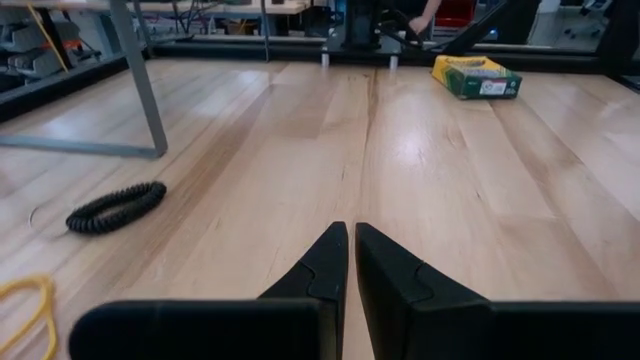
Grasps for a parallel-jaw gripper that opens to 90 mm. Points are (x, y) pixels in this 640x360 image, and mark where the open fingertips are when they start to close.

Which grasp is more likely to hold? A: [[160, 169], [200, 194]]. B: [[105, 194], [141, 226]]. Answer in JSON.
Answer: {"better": "B", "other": "misses"}

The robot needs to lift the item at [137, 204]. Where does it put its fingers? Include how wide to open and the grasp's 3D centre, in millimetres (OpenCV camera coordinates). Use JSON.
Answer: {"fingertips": [[83, 198], [162, 222]], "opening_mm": 74, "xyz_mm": [-139, 18, 221]}

